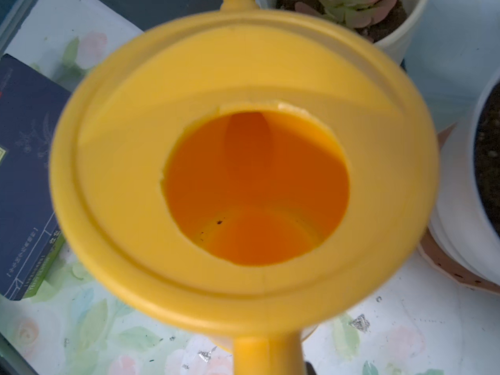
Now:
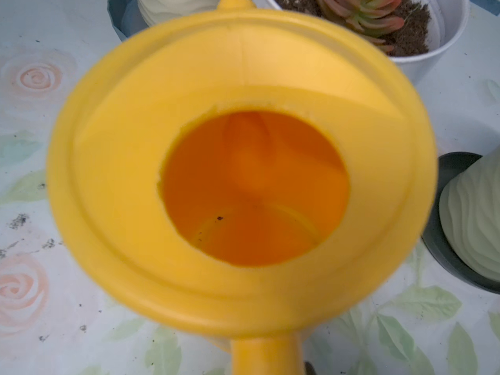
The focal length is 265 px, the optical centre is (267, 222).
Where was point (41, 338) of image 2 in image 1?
out of view
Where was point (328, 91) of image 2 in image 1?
moved
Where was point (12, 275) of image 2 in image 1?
[218, 374]
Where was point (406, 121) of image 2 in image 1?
moved
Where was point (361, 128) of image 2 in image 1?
moved
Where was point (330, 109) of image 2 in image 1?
moved
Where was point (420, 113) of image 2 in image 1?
moved
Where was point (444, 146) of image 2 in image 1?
out of view
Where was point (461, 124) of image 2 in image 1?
out of view
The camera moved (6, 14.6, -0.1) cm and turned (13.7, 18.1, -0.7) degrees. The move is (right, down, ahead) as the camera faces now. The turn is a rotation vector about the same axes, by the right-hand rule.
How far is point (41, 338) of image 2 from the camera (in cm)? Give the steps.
In image 1: out of view, so can't triangulate
Depth ~ 17.0 cm
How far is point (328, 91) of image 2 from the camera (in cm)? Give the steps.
In image 1: it moved, so can't triangulate
Depth ~ 7.1 cm
